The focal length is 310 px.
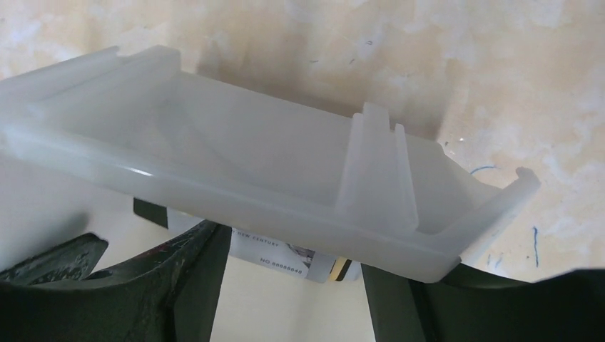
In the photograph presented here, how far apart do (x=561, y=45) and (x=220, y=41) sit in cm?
17.0

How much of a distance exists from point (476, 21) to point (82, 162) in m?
0.173

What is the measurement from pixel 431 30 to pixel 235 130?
0.366 ft

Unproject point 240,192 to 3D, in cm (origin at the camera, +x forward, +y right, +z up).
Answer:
(7.4, -1.5, -0.5)

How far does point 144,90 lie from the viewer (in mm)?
117

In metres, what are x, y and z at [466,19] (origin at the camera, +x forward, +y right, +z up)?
(0.149, 0.080, 0.075)

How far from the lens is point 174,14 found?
0.545 feet

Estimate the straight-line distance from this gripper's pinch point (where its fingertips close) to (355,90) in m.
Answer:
0.073

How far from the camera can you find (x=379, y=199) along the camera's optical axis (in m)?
0.087

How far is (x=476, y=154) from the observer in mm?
162

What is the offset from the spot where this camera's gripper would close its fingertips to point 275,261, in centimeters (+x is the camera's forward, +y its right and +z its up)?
(3.6, -1.3, -3.2)

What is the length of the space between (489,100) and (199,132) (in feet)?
0.466

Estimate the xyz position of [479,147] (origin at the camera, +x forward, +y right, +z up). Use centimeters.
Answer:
(16.2, 9.3, 1.4)

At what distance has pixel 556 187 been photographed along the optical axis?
161mm

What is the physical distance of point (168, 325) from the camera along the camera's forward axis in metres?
0.079

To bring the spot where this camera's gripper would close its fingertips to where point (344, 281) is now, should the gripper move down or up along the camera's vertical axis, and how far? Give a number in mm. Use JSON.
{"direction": "down", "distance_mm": 47}

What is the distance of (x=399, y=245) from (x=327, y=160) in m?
0.042

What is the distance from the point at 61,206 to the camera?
126 millimetres

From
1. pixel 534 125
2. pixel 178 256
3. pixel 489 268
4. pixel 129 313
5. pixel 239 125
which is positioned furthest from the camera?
pixel 489 268

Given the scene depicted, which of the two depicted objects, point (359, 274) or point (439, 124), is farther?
point (359, 274)

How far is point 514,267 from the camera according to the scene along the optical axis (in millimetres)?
174

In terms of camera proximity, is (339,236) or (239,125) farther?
(239,125)

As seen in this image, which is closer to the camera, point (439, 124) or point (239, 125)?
point (239, 125)

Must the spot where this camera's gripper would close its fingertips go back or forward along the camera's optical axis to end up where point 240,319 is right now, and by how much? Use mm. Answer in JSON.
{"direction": "forward", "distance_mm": 59}

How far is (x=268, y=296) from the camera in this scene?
200mm

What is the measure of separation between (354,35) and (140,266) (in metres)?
0.140

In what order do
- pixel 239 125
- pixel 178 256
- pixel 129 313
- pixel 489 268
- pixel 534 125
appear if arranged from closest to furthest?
1. pixel 129 313
2. pixel 178 256
3. pixel 239 125
4. pixel 534 125
5. pixel 489 268
